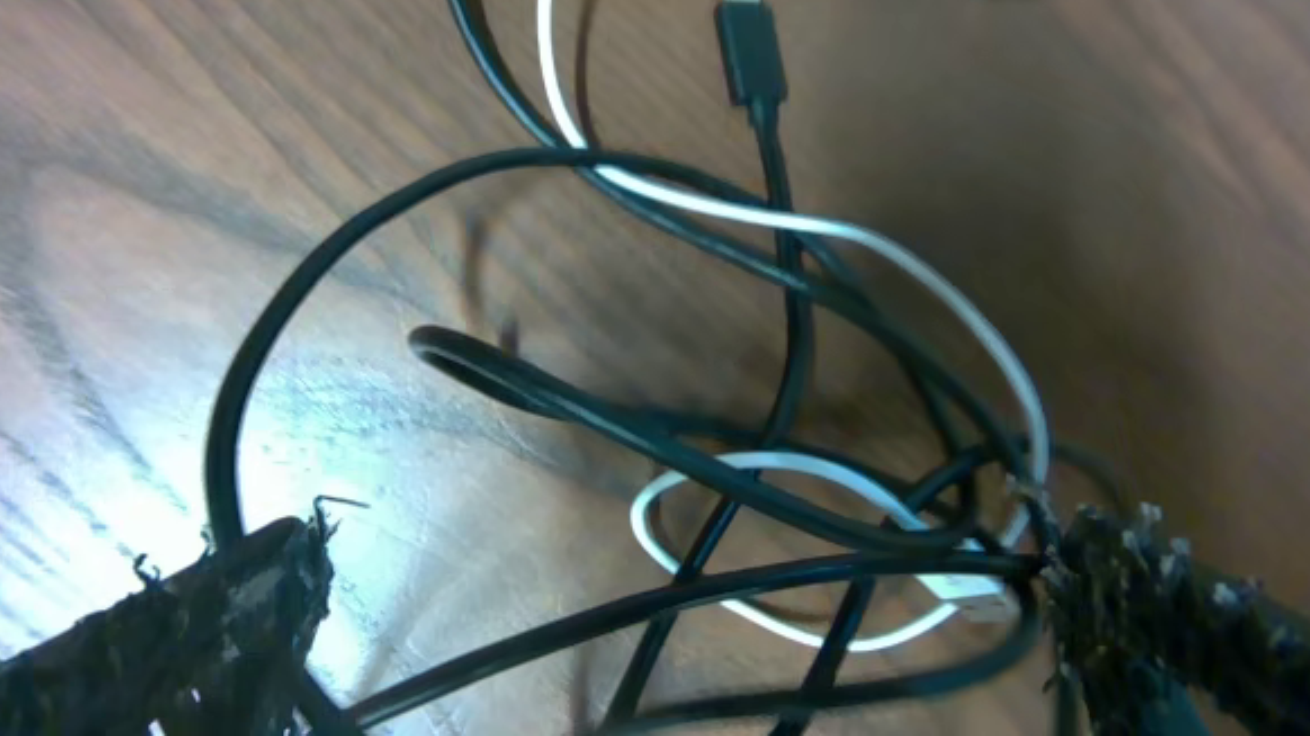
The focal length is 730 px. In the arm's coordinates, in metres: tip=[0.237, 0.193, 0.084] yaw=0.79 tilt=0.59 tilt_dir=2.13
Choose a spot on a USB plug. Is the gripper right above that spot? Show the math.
USB plug: pixel (748, 57)
Spot straight below the gripper: (620, 516)
Offset right in the image ≈ 0.031 m
Offset up in the image ≈ 0.121 m
Image right, in the arm's axes = (cos(yaw), sin(yaw)) = (cos(0.79), sin(0.79)) = (0.704, 0.710)
Image up, in the arm's axes = (-sin(yaw), cos(yaw)) = (-0.710, 0.704)
Move = offset right × image right + offset up × image up = 0.031 × (0.704, 0.710) + 0.121 × (-0.710, 0.704) = (-0.064, 0.107) m
Goal = tip + move = (0.237, 0.193) + (-0.064, 0.107) = (0.173, 0.300) m
Length of the move = √((-0.064)² + 0.107²) = 0.125 m
Lined up (within 0.02 m)? 0.125 ≥ 0.02, so no
